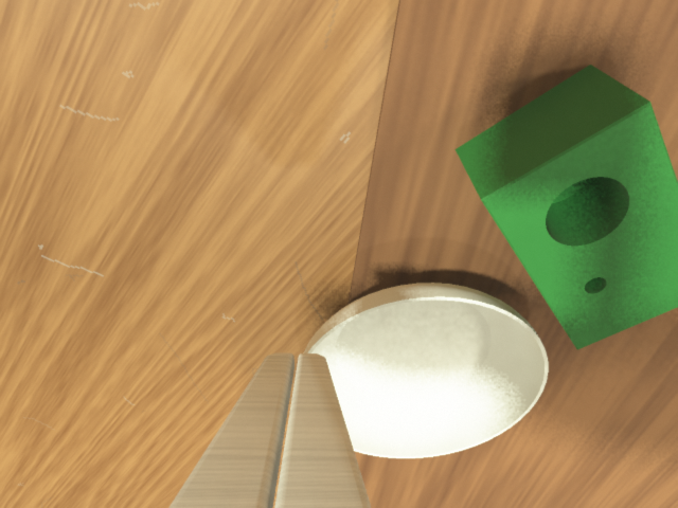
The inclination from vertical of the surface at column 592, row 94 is 0 deg.
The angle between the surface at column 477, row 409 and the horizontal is 51 deg.
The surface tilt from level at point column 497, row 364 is 36 deg.
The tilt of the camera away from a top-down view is 37 deg.
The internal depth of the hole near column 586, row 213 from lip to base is 2 cm.
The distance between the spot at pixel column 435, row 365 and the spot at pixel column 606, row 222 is 9 cm.
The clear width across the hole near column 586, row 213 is 2 cm.
